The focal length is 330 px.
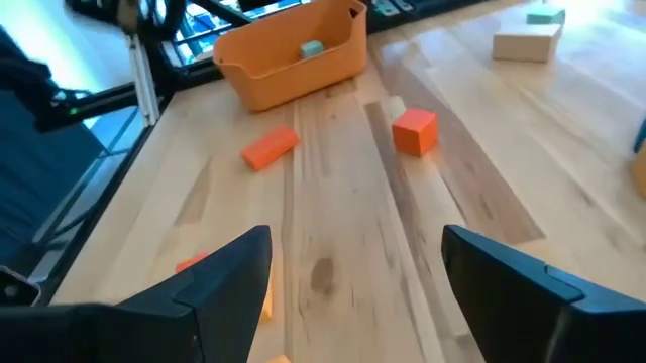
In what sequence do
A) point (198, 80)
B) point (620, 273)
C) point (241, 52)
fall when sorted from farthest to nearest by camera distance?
point (198, 80)
point (241, 52)
point (620, 273)

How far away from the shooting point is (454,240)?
9.6cm

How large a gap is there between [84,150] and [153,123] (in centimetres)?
233.5

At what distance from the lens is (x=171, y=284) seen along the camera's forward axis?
67 millimetres

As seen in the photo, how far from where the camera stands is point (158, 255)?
29.6cm

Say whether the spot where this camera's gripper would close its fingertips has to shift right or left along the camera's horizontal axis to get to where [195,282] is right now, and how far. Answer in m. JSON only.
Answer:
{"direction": "left", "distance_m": 0.038}

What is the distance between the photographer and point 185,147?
1.420ft

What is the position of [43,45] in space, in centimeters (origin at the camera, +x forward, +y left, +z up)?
(203.9, 178.7, 85.4)

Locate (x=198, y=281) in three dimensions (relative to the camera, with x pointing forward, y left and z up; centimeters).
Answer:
(6.8, 2.7, -2.1)

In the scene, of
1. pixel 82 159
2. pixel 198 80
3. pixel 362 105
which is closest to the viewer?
pixel 362 105

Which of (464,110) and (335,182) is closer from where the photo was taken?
(335,182)

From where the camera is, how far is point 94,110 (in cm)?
61.8

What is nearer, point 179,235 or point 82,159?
point 179,235

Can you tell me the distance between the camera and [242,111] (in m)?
0.467

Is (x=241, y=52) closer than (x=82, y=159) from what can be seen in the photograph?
Yes

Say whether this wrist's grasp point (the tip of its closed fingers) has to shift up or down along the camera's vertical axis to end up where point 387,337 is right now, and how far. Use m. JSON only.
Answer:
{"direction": "down", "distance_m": 0.074}

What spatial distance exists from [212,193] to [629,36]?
1.586 feet

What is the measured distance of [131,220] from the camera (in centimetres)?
34.7

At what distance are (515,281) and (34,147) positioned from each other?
2.629 meters

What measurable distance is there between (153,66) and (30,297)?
1.364 ft

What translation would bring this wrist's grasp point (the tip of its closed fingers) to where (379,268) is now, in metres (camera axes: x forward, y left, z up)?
(0.121, -0.024, -0.042)

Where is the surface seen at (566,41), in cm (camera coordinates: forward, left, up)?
(38.4, -28.0, 16.6)

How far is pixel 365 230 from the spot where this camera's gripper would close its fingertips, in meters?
0.151

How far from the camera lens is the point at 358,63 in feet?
1.440

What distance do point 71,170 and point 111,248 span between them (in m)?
2.398

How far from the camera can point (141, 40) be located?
535 millimetres

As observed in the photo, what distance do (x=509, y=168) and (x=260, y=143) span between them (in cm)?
24.3
